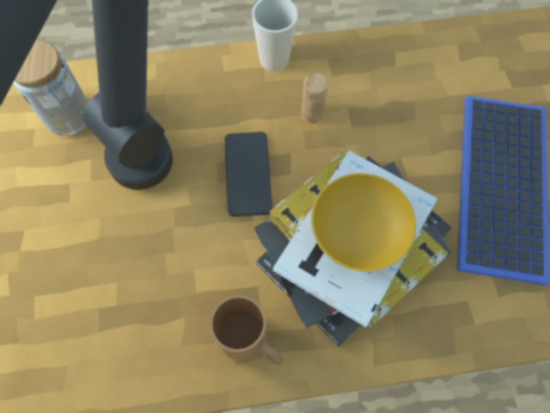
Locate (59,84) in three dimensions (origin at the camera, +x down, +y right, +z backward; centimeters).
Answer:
(-17.3, -30.6, -77.0)

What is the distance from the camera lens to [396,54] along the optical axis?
3.098ft

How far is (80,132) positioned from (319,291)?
0.472 m

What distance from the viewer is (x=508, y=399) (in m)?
1.541

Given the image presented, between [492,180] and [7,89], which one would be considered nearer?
[7,89]

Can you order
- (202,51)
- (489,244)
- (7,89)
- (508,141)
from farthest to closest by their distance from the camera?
(202,51) → (508,141) → (489,244) → (7,89)

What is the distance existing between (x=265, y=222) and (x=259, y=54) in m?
0.298

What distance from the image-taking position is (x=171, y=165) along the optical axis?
0.852 metres

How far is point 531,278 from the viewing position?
0.783 meters

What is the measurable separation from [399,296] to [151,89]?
1.728ft

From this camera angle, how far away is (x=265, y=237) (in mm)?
785

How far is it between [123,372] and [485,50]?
2.597ft

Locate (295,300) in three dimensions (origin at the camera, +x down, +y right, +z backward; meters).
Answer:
(0.131, 0.028, -0.751)

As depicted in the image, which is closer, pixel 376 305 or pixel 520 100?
pixel 376 305

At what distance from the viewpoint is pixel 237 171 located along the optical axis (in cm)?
84.8

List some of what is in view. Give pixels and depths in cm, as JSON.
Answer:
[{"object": "bowl", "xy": [363, 222], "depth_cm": 74.1}, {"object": "cup", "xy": [277, 40], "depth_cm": 84.2}]

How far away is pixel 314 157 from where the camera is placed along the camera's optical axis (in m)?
0.868

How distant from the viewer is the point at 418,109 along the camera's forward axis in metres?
0.903
